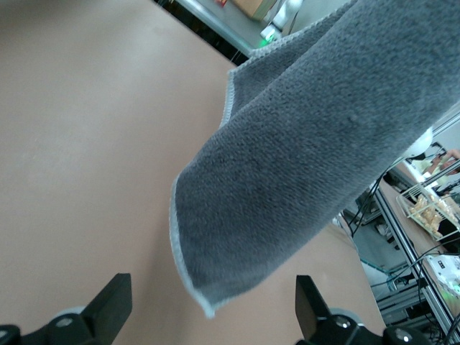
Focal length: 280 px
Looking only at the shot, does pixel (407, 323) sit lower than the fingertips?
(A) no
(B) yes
(B)
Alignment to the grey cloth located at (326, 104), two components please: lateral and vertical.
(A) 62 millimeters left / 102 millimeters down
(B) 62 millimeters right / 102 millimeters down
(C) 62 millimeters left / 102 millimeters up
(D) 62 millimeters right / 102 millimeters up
(D)
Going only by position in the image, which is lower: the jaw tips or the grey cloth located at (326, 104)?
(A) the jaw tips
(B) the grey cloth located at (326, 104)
(A)
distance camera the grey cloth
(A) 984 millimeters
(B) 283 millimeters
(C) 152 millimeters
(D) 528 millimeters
(C)
